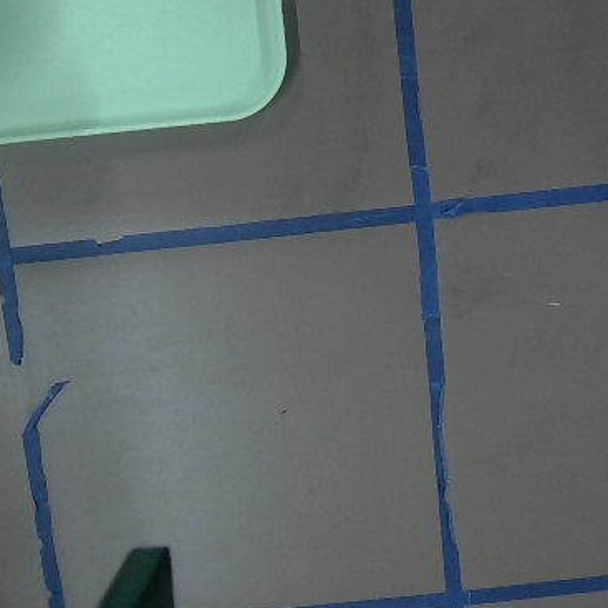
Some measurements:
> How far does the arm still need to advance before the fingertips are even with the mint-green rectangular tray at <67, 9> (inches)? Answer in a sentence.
The mint-green rectangular tray at <67, 9> lies ahead of the gripper tips, along the gripper axis, by 11 in.
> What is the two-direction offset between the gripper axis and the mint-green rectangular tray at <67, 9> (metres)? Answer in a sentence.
Aligning the claw with the mint-green rectangular tray at <67, 9> in the tool frame takes 0.17 m to the left and 0.18 m up.
